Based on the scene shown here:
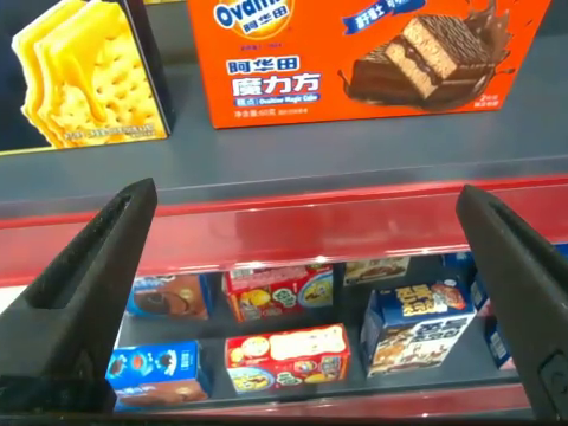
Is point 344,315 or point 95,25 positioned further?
point 344,315

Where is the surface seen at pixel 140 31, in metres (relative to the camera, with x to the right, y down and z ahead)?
(-0.068, -0.086, 0.183)

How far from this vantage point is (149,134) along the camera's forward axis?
0.221m

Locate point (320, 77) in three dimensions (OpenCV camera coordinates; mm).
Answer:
(19, -72, 209)

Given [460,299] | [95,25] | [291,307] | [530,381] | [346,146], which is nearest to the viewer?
[530,381]

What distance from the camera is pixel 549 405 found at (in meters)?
0.083

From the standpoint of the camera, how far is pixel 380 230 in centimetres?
20.3

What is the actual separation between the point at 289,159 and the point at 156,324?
412 mm

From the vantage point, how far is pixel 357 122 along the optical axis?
230 millimetres

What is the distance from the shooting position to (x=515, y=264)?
0.319ft

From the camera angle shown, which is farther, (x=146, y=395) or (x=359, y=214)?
(x=146, y=395)

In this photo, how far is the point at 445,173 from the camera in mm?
204

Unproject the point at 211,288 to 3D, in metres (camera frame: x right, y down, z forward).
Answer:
(-0.101, 0.104, 0.536)

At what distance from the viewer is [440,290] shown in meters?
0.417

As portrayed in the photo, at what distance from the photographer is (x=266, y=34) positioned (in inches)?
7.43

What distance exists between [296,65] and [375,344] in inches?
13.19

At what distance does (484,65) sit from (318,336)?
0.335 meters

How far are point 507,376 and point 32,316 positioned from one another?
0.564m

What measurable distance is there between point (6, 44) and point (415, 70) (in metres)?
0.200

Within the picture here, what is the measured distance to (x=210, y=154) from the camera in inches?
8.44

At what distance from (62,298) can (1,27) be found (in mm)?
152

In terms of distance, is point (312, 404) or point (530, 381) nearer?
point (530, 381)

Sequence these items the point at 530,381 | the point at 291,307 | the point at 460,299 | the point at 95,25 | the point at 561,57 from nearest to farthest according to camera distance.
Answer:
1. the point at 530,381
2. the point at 95,25
3. the point at 561,57
4. the point at 460,299
5. the point at 291,307
